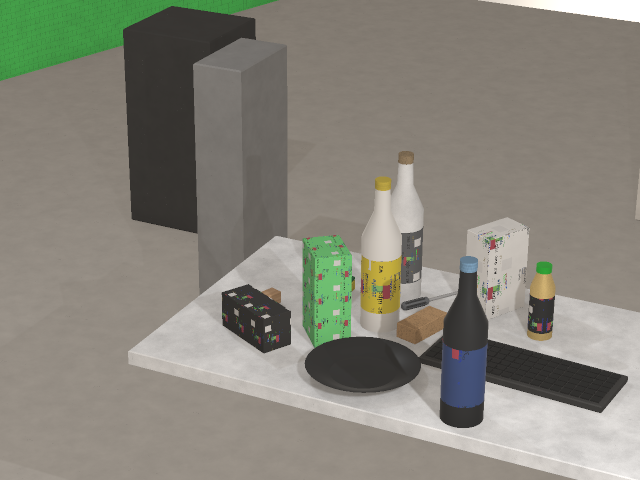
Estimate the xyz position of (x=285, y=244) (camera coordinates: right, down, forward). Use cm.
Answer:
(-7.4, 1.0, 344.3)

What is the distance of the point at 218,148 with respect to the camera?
441.0 centimetres

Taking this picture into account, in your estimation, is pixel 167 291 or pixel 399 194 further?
pixel 167 291

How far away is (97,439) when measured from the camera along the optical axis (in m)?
3.970

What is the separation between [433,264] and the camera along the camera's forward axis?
16.101 feet

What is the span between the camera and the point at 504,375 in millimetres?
2891

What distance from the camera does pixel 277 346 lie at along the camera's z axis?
9.874ft

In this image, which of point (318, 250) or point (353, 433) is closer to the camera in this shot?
point (318, 250)

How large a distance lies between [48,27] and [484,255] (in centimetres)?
387.8

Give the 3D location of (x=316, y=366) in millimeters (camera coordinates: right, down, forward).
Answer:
(-6, 230, 2924)

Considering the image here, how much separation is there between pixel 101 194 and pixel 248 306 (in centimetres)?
247.1

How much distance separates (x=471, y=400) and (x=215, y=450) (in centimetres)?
132.0

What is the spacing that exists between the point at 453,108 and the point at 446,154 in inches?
19.38

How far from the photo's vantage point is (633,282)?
4.801 m

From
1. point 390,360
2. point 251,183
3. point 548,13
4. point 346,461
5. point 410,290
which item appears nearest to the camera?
point 390,360

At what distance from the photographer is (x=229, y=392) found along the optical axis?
164.82 inches

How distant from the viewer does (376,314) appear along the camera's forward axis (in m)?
3.060

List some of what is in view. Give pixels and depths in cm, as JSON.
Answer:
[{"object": "box", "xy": [421, 325], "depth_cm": 303.5}]
